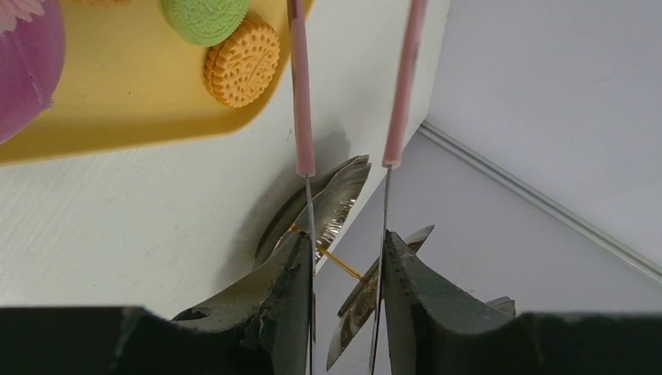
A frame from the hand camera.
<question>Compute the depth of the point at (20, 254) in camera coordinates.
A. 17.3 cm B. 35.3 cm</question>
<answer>A.</answer>
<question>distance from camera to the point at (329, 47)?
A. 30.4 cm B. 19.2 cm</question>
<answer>A.</answer>
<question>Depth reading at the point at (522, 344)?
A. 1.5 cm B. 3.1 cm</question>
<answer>B.</answer>
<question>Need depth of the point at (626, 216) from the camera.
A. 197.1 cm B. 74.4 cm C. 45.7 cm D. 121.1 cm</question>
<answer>B.</answer>
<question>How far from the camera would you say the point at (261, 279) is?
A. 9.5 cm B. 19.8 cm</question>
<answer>A.</answer>
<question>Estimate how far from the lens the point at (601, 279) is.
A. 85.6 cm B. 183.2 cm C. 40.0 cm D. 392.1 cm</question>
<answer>A.</answer>
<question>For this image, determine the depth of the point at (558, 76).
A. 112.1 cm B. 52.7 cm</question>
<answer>B.</answer>
